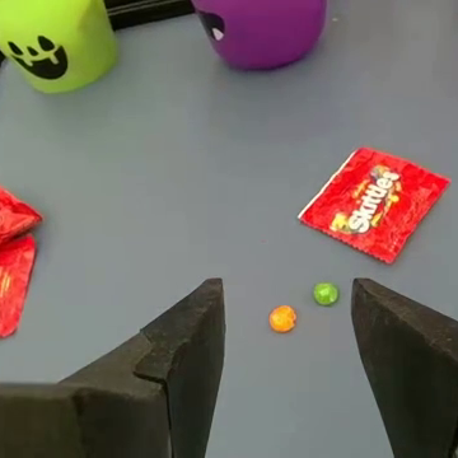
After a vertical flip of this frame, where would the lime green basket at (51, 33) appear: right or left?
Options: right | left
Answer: left
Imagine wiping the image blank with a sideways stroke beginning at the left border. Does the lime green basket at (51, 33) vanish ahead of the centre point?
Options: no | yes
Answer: yes
